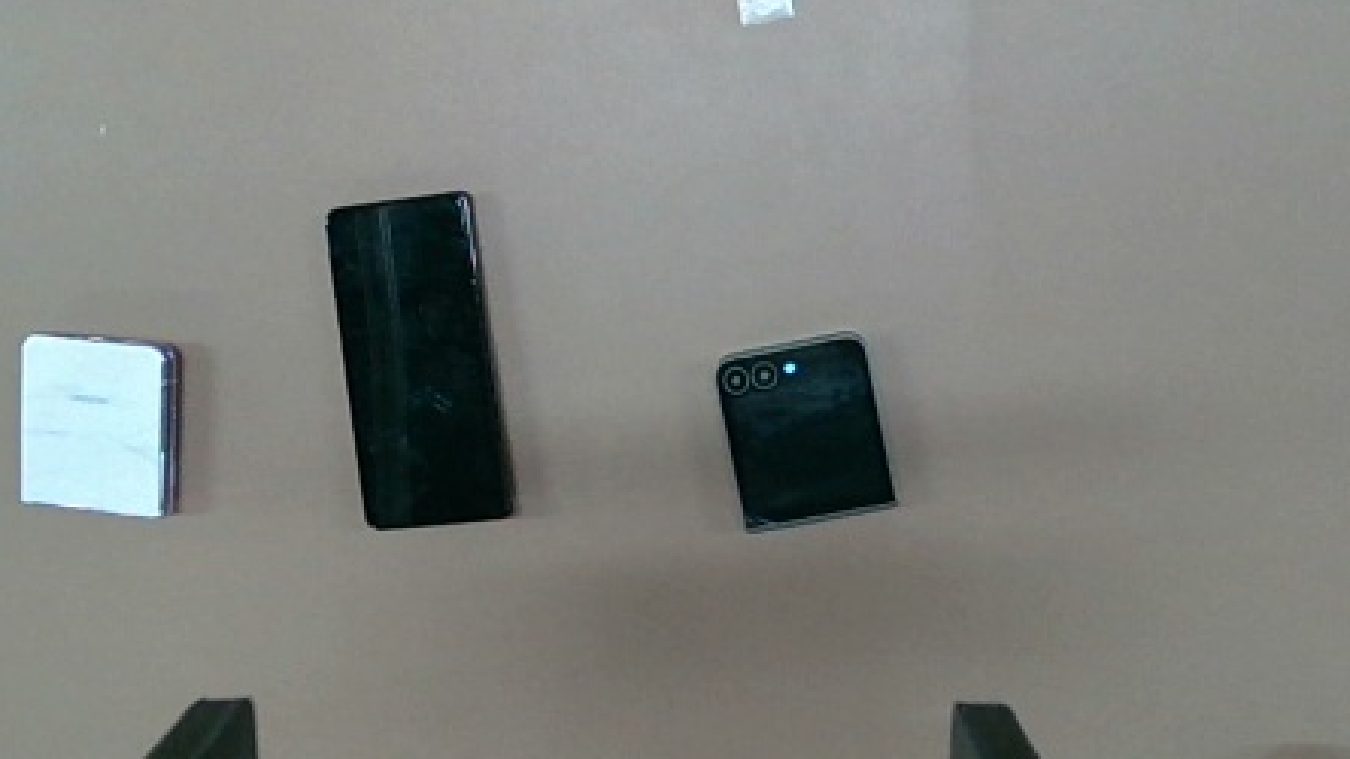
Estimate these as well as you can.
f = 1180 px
(1) If this photo were rotated 90 degrees counterclockwise, would the small black phone at pixel <808, 432> end up below or above the lilac-white phone at pixel <104, 426>?
Solution: Above
(2) A mislabeled point sits on the lilac-white phone at pixel <104, 426> although it was supposed to mark the small black phone at pixel <808, 432>. Is the mistake an offset to the right or left?
Solution: Left
